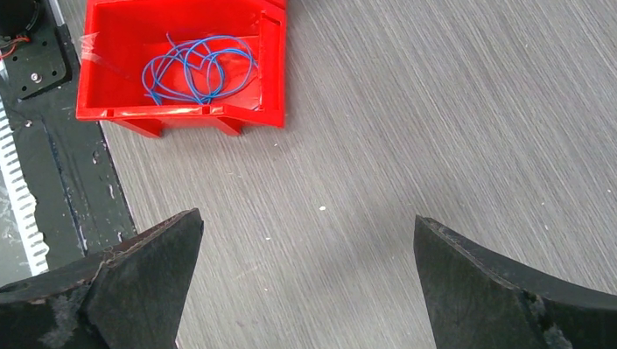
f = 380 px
the point at column 61, row 231 z distance from camera (inches) = 16
lens-to-point at column 336, row 135 distance (inches) = 15
depth order the point at column 57, row 197 vs the point at column 532, row 314 - farther = point at column 57, row 197
the point at column 460, row 246 range from camera (inches) = 4
nearest pick (the point at column 75, row 28, the point at column 550, row 339) = point at column 550, row 339
measured distance the point at column 75, row 28 to the point at column 460, row 246 (inches) = 20
